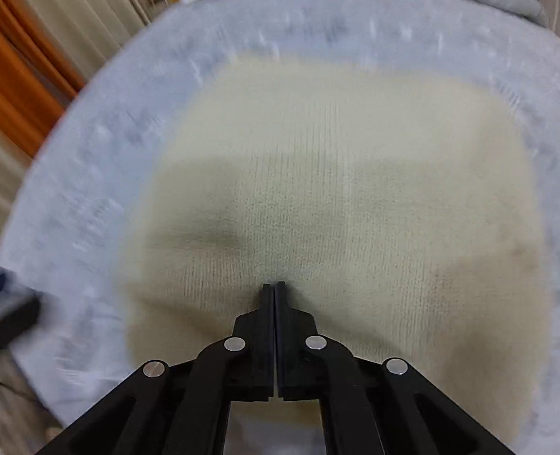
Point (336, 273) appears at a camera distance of 16.4 centimetres.
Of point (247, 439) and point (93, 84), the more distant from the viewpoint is point (93, 84).
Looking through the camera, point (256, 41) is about 34.2 centimetres away.
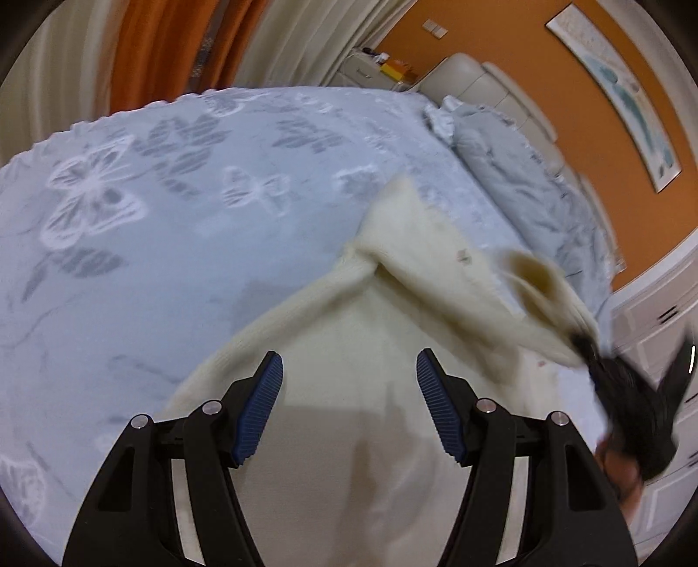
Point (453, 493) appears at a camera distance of 16.0 centimetres.
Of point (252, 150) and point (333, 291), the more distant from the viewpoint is point (252, 150).
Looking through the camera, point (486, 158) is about 66.6 centimetres away.
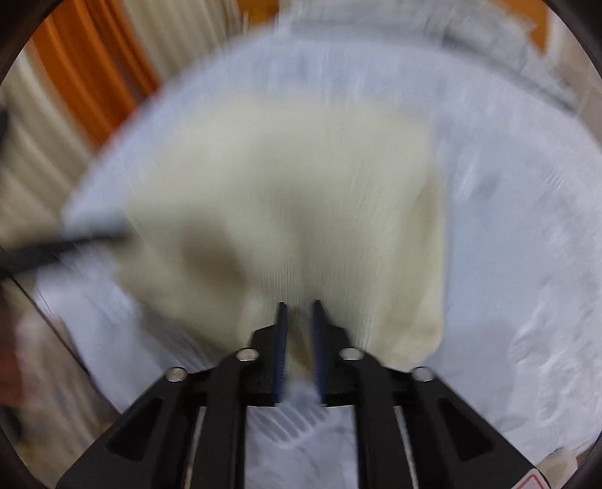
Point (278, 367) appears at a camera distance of 7.6 centimetres.
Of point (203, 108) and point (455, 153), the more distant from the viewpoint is point (203, 108).
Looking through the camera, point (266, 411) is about 13.9 centimetres away.
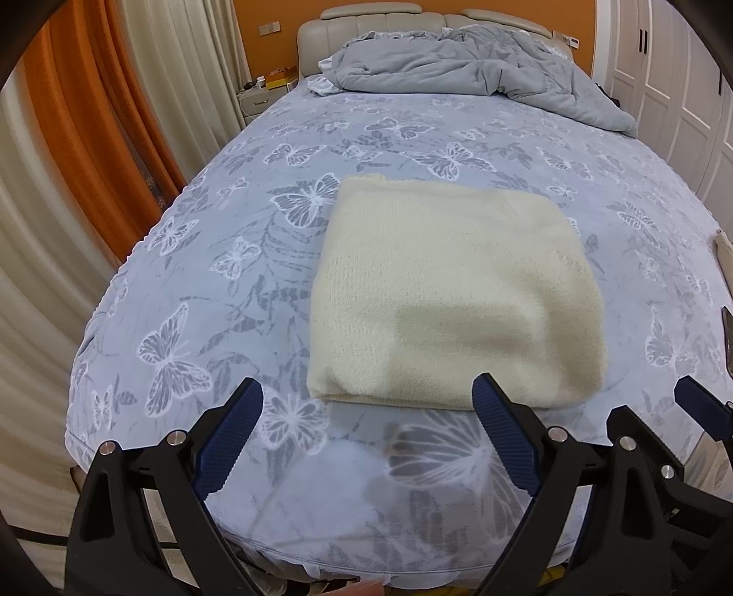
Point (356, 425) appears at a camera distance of 20.6 centimetres.
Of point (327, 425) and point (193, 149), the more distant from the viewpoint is point (193, 149).
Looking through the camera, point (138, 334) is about 27.5 centimetres away.
